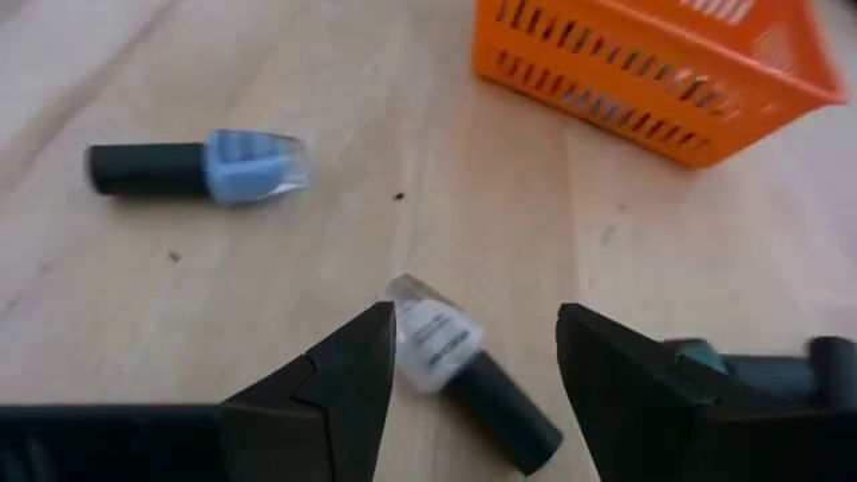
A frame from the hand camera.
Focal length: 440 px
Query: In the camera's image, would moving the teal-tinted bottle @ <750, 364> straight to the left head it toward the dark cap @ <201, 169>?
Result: Yes.
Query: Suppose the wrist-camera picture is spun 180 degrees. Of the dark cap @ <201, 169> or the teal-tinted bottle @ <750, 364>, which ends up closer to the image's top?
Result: The teal-tinted bottle.
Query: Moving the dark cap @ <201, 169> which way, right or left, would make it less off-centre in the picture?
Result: Right.
